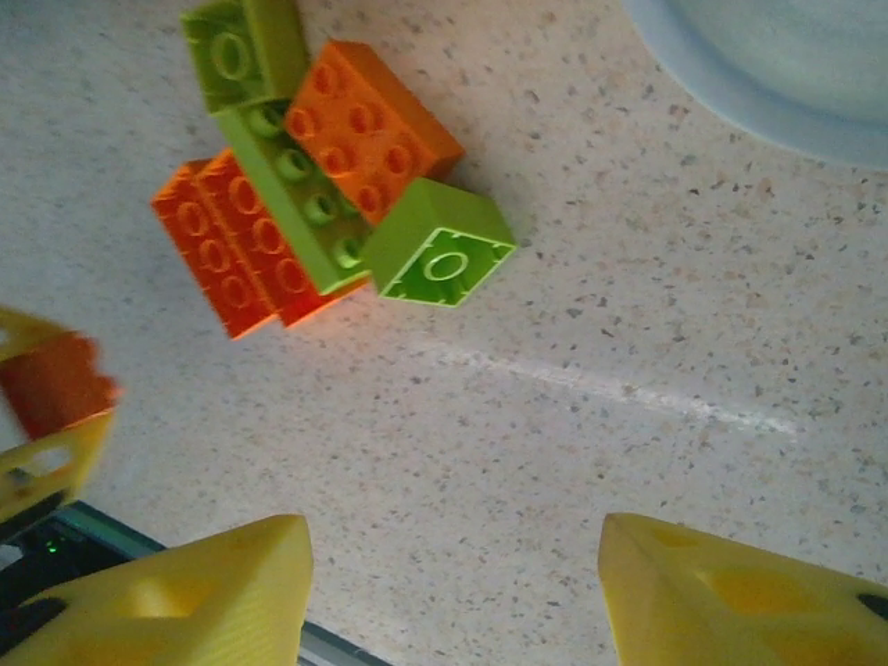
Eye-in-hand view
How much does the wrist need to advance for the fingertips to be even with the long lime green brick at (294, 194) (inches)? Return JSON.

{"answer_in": 4.1}

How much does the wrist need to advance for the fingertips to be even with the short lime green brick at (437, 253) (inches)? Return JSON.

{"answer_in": 3.2}

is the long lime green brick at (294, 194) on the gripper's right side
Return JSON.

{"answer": false}

